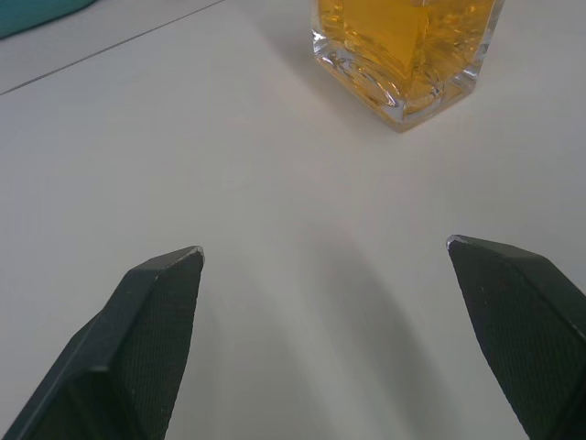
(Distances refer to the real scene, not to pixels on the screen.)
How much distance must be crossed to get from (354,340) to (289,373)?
26mm

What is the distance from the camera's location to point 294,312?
139mm

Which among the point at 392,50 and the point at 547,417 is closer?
the point at 547,417

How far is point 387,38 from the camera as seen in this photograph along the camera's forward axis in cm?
16.8

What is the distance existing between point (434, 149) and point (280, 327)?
11.4 centimetres

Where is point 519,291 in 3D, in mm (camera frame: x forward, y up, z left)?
(70, -14, -44)

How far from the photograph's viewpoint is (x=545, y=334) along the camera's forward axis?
0.207 ft

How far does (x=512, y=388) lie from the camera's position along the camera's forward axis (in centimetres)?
7.2

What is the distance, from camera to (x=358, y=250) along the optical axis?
0.493ft

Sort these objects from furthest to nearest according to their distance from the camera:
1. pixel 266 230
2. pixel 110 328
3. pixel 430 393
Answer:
pixel 266 230 > pixel 430 393 > pixel 110 328

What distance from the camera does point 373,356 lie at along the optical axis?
126 millimetres

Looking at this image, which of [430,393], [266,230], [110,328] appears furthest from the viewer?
[266,230]

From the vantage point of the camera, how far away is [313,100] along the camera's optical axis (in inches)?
8.24

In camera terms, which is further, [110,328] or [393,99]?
[393,99]

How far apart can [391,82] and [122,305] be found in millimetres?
166

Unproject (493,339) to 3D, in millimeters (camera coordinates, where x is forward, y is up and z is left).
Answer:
(78, -26, -44)

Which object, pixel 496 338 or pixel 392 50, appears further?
pixel 392 50

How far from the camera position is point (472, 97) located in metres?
0.193

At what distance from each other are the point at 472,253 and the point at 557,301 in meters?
0.027

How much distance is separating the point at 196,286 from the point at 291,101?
0.487ft

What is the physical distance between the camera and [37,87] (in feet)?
0.863

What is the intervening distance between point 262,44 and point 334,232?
159mm

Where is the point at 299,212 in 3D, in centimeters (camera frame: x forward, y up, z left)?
(16.6, 0.4, -0.3)
